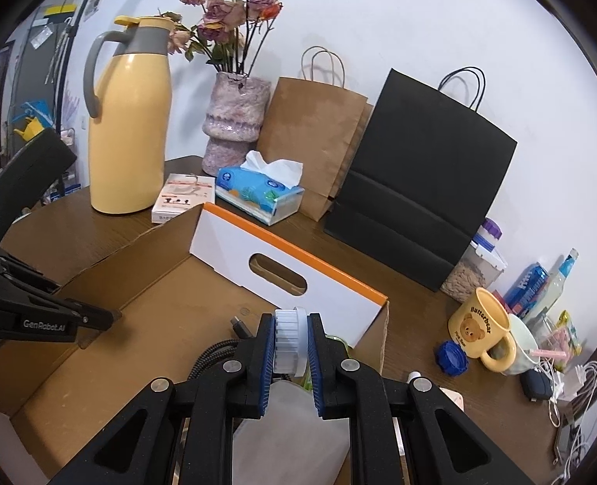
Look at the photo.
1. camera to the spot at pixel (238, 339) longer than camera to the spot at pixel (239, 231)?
no
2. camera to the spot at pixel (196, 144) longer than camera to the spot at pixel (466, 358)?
yes
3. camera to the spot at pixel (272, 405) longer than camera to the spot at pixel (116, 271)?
no
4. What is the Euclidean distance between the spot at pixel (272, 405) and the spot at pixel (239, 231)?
17.8 centimetres
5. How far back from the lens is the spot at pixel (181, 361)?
Close to 16.8 centimetres.
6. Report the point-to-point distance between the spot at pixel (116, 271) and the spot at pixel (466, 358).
Roughly 42.3 centimetres in a straight line.
